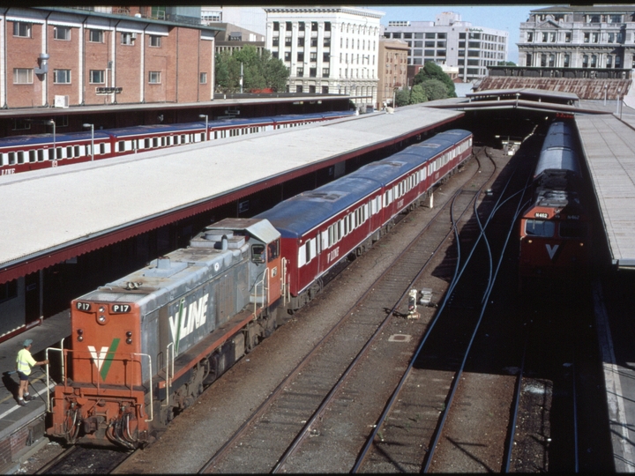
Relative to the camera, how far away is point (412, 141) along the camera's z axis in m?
69.0

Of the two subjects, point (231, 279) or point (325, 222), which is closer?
point (231, 279)

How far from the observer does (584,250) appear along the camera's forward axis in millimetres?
23955

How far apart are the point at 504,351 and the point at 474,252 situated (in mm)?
12533

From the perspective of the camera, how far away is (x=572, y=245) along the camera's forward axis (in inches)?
944

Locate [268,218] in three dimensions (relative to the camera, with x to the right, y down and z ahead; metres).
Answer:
(-1.54, -0.62, 23.21)

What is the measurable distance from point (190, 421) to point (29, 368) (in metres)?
3.48

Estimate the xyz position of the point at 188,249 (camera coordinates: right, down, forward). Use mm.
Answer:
(-3103, 286, 17790)

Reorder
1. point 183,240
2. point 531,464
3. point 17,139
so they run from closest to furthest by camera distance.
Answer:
1. point 531,464
2. point 183,240
3. point 17,139

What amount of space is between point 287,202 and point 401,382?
9969mm

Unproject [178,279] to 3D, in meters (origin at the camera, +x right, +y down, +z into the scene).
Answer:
(-2.83, 0.85, 15.09)

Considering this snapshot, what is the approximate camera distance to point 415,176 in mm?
40248

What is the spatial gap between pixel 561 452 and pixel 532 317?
387 inches

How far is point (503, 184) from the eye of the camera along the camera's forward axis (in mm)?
52338

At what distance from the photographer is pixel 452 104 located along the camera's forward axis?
251ft

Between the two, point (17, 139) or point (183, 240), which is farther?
point (17, 139)

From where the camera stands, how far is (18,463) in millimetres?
13672

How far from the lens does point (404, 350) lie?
820 inches

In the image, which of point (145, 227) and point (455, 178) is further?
point (455, 178)

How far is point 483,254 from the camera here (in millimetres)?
32722

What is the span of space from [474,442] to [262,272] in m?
7.21

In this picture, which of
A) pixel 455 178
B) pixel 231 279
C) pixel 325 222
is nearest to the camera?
pixel 231 279

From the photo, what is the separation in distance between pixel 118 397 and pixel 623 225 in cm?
1269
